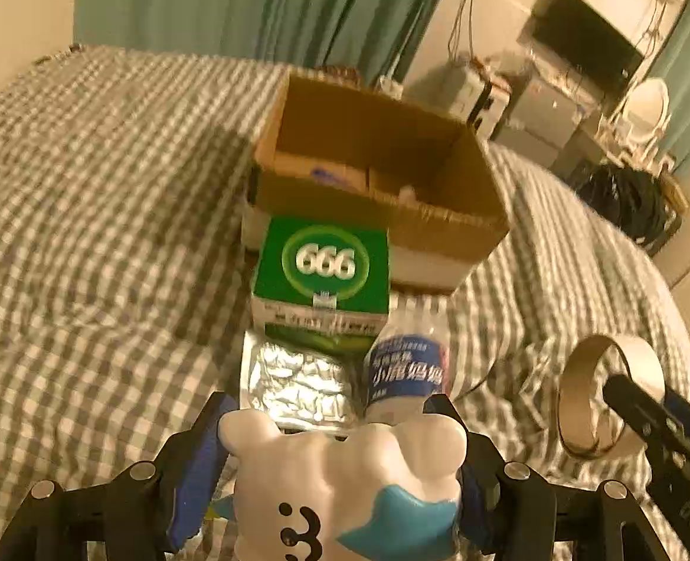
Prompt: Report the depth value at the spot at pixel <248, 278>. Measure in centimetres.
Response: 31.2 cm

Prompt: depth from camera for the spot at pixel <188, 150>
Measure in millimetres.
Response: 368 mm

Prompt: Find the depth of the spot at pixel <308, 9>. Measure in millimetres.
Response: 1706 mm

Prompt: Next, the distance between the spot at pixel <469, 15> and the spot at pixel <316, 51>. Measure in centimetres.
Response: 95.3 cm

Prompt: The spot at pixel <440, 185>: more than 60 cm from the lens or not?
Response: nope

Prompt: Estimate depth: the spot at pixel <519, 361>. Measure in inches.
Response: 12.5 in

